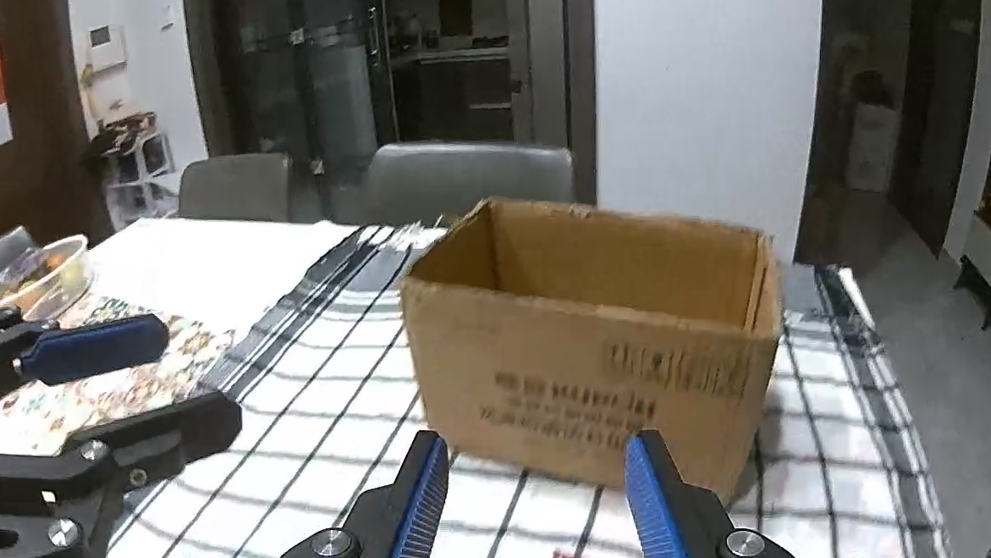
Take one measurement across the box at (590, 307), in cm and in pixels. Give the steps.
True size ≈ 20.6 cm
Edges: (569, 479), (602, 211)
Size in pixels = √((602 − 569)² + (479 − 211)²) = 270 px
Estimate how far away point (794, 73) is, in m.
1.14
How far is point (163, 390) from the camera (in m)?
0.46
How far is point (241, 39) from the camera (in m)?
1.59
